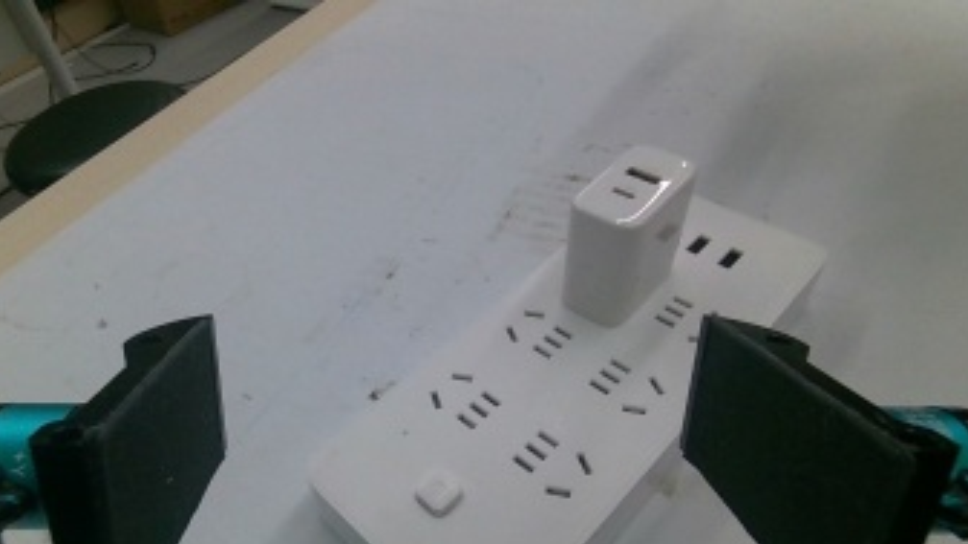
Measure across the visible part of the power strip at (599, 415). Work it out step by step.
Physical size ≈ 8.6 cm
Edges: (495, 311), (658, 474)
Size in pixels = sqrt((658 - 495)^2 + (474 - 311)^2) = 231 px
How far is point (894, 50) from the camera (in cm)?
40.7
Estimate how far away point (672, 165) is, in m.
0.222
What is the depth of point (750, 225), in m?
0.269
